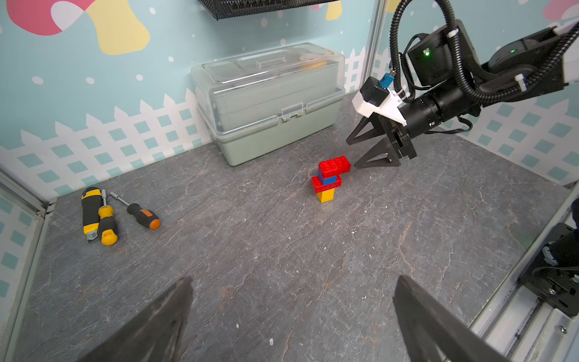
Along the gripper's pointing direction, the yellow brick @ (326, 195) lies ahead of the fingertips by 339 millimetres.
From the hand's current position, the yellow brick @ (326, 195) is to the right.
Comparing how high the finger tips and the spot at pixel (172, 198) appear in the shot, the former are lower.
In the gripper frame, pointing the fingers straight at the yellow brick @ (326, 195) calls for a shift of 82 millimetres right and 164 millimetres down.
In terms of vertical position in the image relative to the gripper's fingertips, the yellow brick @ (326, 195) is further up.
